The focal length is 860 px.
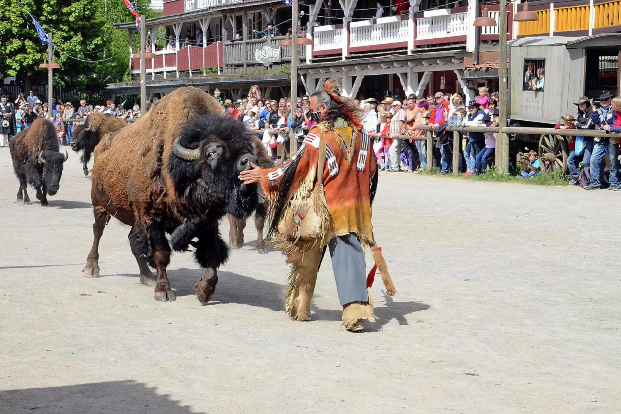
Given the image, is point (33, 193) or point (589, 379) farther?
point (33, 193)

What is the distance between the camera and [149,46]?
54.0 meters

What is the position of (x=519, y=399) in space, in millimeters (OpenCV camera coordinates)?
(1201, 1106, 4945)

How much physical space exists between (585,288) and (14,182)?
1525 centimetres

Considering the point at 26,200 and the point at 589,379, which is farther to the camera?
the point at 26,200

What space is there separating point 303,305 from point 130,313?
1.51 meters

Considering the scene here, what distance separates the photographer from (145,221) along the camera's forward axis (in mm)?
7941

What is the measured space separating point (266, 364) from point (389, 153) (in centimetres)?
1648

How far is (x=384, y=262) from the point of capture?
689 centimetres

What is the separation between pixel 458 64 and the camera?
26750mm

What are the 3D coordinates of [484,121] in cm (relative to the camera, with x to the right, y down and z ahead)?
(390, -192, 1934)

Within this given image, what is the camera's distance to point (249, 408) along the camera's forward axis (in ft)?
15.7

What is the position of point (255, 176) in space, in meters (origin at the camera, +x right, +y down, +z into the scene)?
(-0.44, -0.24, 6.85)

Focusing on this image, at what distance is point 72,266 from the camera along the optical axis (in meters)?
9.55

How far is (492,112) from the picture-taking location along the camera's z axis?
1989 cm

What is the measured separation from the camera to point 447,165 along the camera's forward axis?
1991 centimetres

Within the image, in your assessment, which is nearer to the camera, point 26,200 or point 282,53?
point 26,200

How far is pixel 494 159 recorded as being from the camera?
19.1 metres

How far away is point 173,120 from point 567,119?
36.3 feet

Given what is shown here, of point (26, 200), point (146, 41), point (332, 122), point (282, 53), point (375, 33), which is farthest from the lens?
point (146, 41)

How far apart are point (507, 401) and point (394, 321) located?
6.97 feet

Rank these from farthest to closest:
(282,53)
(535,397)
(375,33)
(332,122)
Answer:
(282,53) → (375,33) → (332,122) → (535,397)

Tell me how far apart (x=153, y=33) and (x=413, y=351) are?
48.3m
